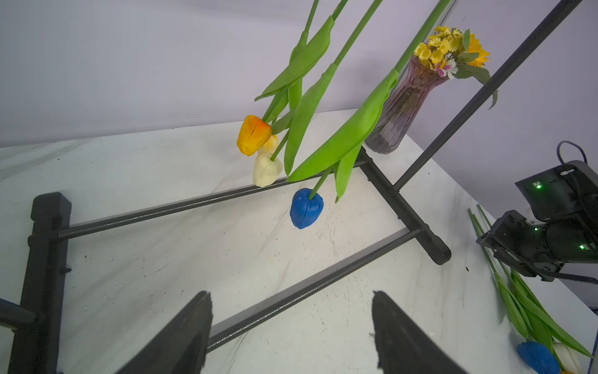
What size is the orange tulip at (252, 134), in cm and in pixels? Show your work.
Real span ≈ 3.9 cm
Edges: (241, 152), (262, 121)
Span in pixels = sqrt((262 - 241)^2 + (152 - 121)^2) = 37 px
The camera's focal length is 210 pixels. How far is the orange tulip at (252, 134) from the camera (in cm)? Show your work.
Depth = focal length * real span / span in pixels = 210 * 3.9 / 37 = 22.1 cm
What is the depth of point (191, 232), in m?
0.325
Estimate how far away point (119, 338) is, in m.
0.235
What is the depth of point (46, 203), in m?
0.274
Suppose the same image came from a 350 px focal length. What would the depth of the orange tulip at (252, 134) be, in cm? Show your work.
Depth = focal length * real span / span in pixels = 350 * 3.9 / 37 = 36.9 cm
